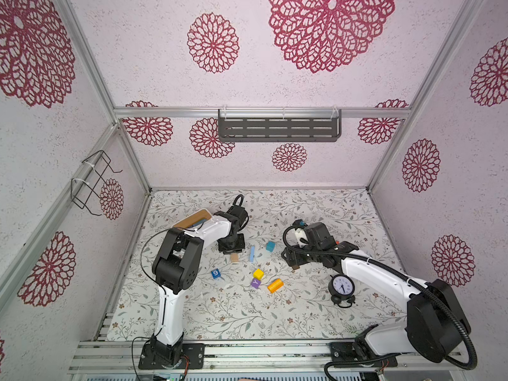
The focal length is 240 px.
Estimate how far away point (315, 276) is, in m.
0.935
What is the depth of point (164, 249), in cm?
56.5
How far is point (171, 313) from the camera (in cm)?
59.5
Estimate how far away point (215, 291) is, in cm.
89.6
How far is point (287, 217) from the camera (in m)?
1.129
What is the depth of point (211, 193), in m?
1.222
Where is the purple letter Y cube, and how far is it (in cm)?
(255, 283), 90.3 cm
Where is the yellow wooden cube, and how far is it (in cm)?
(258, 274), 91.6 cm
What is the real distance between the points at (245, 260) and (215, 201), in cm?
36.4
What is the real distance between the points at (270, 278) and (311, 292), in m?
0.161
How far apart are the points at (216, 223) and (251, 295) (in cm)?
36.4
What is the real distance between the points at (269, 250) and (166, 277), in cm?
52.5
